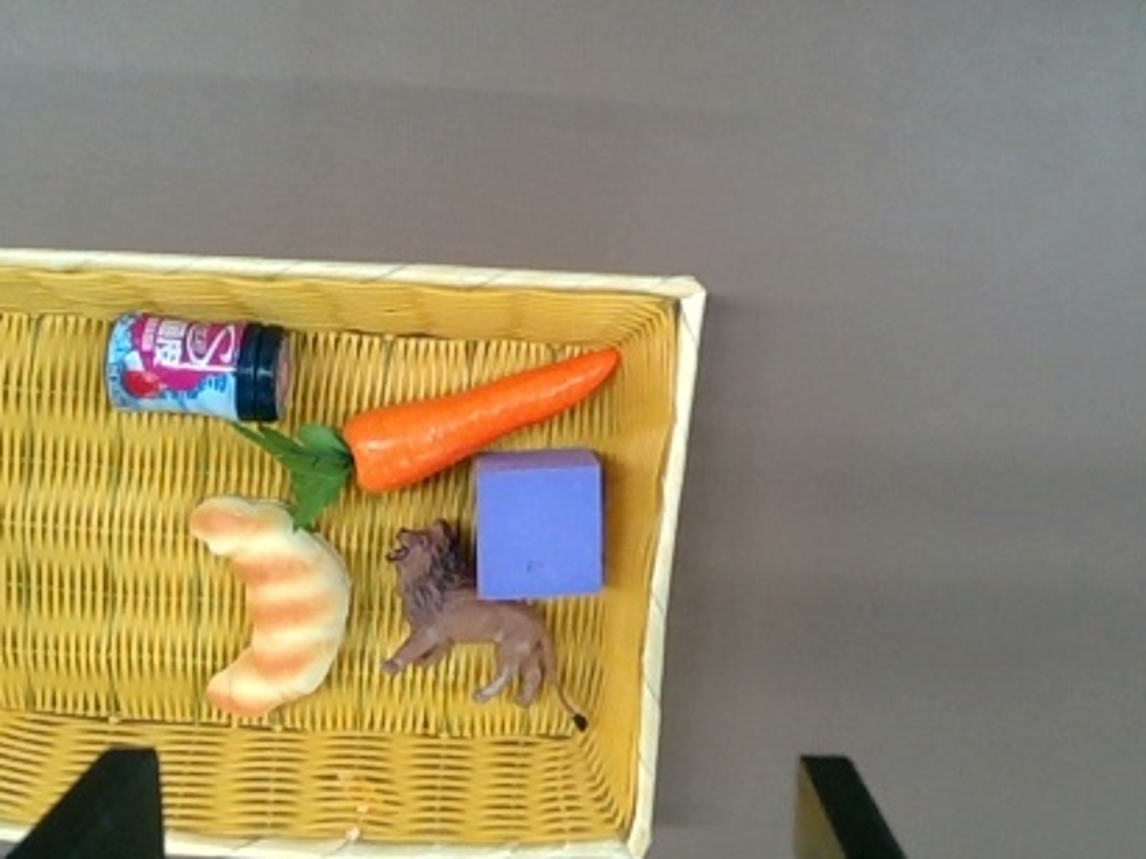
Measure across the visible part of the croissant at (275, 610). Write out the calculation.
Actual size: about 10.0 cm
Edge pixels: (265, 503), (285, 700)
Size in the image = sqrt((285 - 265)^2 + (700 - 503)^2) = 198 px
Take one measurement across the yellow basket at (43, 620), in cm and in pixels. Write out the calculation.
Actual size: about 28.0 cm
Edge pixels: (245, 855), (269, 264)
Size in the image = sqrt((269 - 245)^2 + (855 - 264)^2) = 591 px
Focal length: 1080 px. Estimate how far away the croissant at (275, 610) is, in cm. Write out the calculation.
Distance = focal length * actual size / size in the image = 1080 * 10.0 / 198 = 54.5 cm
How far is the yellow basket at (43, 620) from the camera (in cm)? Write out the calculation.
Distance = focal length * actual size / size in the image = 1080 * 28.0 / 591 = 51.2 cm
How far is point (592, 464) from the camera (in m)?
0.504
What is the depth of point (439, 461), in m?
0.530
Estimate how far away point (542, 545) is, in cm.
50.6
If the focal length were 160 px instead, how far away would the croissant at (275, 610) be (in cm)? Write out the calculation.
Distance = focal length * actual size / size in the image = 160 * 10.0 / 198 = 8.1 cm
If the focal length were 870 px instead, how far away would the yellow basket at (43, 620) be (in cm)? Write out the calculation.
Distance = focal length * actual size / size in the image = 870 * 28.0 / 591 = 41.2 cm
